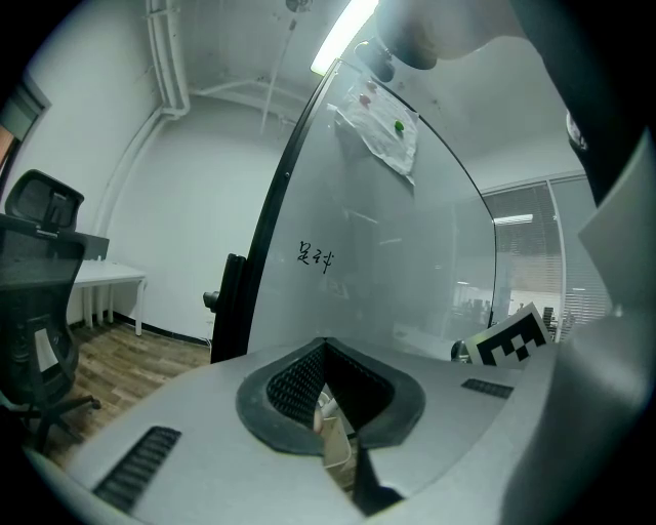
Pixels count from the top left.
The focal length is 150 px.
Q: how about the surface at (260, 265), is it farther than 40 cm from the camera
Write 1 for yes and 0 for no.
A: 0
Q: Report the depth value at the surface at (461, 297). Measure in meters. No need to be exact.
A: 0.39 m
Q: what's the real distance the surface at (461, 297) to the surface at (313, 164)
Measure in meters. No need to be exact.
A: 0.55 m
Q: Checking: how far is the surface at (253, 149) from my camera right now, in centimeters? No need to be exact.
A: 173 cm
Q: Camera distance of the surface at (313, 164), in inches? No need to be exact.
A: 8 in
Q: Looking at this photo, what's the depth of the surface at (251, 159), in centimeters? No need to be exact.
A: 173 cm
